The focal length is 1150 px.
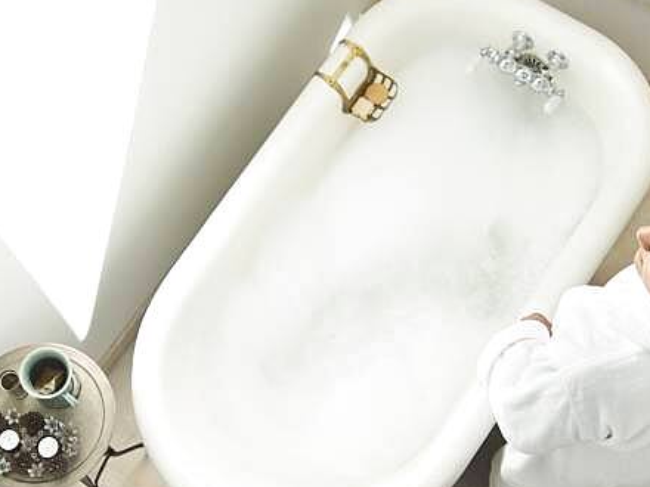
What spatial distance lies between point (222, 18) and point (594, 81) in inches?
33.9

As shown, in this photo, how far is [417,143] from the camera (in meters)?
2.67

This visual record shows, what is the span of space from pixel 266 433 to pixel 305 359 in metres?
0.19

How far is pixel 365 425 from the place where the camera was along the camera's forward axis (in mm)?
2372

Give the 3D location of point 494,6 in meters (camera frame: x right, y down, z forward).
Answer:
(0.38, -0.53, 2.62)

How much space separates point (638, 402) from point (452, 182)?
3.52 feet

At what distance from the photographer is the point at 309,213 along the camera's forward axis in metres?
2.57

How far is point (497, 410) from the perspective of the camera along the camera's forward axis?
72.9 inches

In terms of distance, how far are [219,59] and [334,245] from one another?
0.50 metres

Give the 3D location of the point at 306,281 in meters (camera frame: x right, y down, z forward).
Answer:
(-0.04, 0.08, 2.50)

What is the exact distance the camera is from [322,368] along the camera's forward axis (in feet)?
7.98

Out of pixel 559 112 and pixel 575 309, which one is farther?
pixel 559 112

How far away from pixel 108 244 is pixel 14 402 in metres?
0.41

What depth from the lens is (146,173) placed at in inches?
88.2

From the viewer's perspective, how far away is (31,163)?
5.95ft

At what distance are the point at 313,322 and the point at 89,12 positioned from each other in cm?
95

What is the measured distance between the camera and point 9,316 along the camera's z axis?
2.04m

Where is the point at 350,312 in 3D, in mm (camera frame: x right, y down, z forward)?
(56, 150, 2497)

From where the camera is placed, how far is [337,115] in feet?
8.38

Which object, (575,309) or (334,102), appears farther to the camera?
(334,102)

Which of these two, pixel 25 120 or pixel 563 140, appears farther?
pixel 563 140
